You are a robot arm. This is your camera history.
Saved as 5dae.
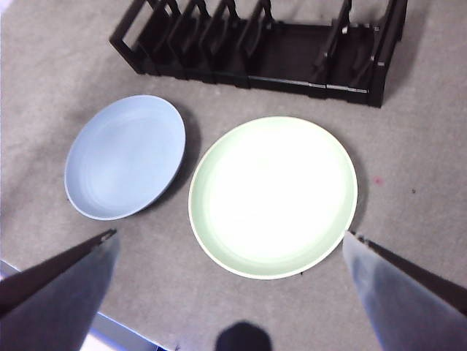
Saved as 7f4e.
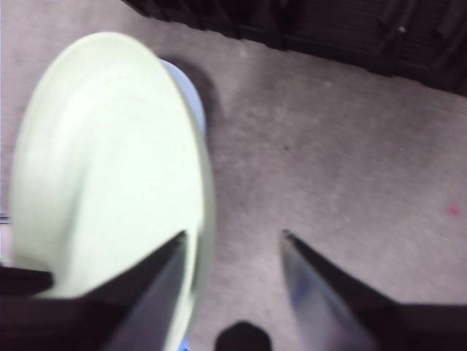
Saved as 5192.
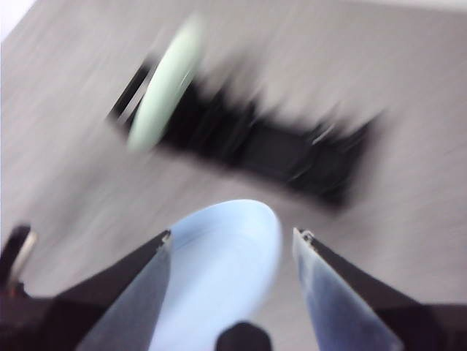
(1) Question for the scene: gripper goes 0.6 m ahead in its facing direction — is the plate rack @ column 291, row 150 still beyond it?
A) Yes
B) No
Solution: B
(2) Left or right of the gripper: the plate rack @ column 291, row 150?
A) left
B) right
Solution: B
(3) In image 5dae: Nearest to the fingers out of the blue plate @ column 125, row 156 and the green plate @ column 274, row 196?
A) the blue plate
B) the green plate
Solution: B
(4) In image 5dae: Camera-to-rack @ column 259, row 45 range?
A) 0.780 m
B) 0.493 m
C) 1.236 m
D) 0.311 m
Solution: B
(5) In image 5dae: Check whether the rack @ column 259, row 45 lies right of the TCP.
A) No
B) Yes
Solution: B
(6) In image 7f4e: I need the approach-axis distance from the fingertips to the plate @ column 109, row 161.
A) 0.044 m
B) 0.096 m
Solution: B
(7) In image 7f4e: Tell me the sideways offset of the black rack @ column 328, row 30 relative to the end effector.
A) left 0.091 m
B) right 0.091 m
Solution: B
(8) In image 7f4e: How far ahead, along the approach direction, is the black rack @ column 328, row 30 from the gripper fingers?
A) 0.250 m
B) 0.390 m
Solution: A
